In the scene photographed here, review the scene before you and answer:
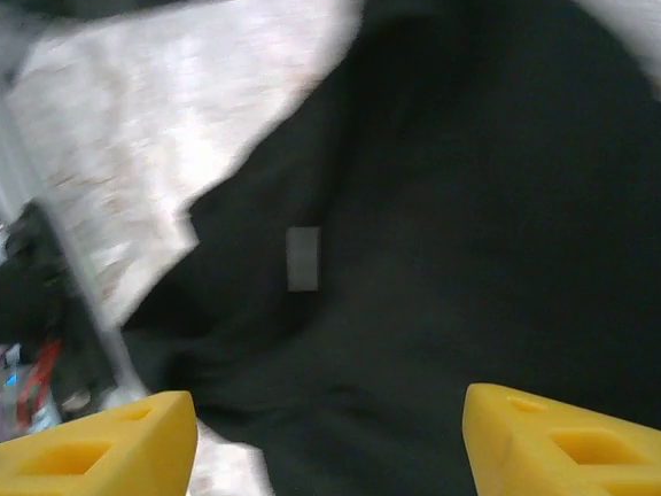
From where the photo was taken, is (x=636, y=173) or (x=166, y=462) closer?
(x=166, y=462)

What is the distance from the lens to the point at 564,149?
6.84 inches

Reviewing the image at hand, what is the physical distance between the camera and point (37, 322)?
1.064 ft

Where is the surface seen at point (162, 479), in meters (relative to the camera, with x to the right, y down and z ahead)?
(-0.029, 0.040, 0.078)

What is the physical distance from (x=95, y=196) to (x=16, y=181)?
5.34 inches

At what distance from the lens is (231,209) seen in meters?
0.246

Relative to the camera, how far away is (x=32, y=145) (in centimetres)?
41.5

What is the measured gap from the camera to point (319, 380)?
0.692 feet

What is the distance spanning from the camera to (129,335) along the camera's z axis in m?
0.253

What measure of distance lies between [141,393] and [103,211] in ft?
0.462

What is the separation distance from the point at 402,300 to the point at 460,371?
0.125ft

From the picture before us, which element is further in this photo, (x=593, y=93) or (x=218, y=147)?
(x=218, y=147)

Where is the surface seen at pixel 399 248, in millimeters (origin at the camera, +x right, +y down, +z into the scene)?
(32, 0, 205)

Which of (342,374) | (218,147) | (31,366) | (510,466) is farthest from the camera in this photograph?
(31,366)

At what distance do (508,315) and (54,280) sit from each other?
32.9cm

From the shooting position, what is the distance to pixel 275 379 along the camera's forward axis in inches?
8.73

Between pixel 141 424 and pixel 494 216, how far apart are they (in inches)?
6.07

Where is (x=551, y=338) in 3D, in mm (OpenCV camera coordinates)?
(83, 34, 170)

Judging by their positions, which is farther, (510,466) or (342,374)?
(342,374)

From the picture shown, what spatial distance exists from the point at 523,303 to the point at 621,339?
0.034 metres

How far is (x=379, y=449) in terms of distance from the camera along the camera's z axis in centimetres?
19.7

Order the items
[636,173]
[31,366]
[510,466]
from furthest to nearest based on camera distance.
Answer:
[31,366]
[636,173]
[510,466]

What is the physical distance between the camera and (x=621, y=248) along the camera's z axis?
0.527 ft
